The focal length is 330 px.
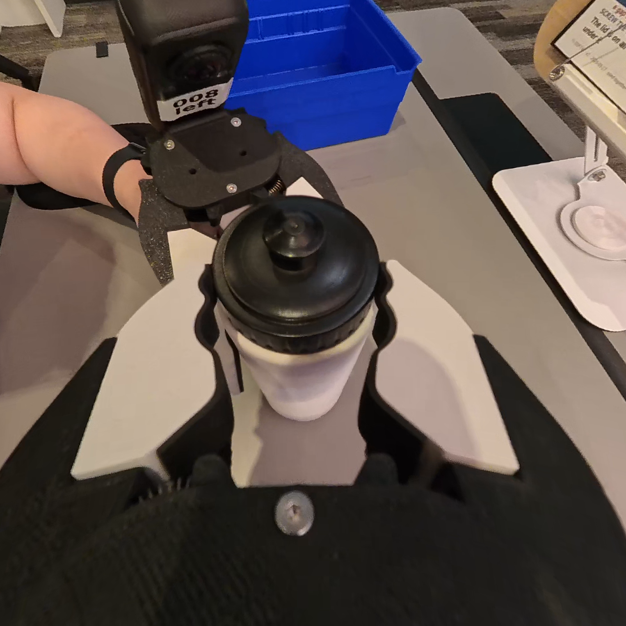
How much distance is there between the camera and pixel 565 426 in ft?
1.012

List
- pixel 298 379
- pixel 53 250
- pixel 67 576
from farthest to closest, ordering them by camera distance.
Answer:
pixel 53 250 → pixel 298 379 → pixel 67 576

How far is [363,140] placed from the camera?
17.53 inches

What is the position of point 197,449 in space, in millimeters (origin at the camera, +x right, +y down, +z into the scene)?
(-25, 28, 72)

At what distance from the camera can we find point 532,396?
0.077 metres

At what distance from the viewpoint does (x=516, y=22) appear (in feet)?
6.615

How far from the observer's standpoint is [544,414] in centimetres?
7.4

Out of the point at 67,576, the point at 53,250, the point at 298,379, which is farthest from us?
the point at 53,250

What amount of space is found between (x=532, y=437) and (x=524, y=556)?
0.025 m

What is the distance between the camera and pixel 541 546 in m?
0.055

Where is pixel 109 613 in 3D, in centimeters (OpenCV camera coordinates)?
(-2.5, 3.7, 4.4)

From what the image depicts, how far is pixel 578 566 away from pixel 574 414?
32.6 cm

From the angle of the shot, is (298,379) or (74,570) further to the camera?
(298,379)

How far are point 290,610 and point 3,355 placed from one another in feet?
1.286

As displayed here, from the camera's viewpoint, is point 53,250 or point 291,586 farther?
point 53,250

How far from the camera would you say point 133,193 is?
0.256m

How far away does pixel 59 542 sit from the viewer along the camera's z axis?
0.171 ft

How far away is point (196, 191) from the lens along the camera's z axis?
0.171 m

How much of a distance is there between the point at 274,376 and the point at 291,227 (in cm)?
7.1

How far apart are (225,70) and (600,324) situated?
15.88 inches

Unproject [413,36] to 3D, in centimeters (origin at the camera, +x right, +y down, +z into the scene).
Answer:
(18.0, -49.9, 55.7)

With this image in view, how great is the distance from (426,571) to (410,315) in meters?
0.063
